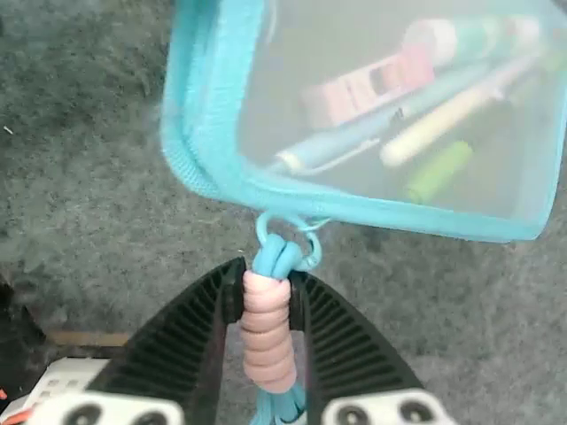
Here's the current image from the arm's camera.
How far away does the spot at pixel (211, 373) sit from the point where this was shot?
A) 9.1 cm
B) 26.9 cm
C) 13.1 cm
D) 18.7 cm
A

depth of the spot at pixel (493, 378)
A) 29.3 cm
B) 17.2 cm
A

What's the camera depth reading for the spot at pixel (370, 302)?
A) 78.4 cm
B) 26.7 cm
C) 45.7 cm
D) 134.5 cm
B

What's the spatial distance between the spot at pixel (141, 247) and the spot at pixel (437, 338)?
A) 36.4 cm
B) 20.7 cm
B

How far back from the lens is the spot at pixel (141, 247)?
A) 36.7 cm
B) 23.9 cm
B

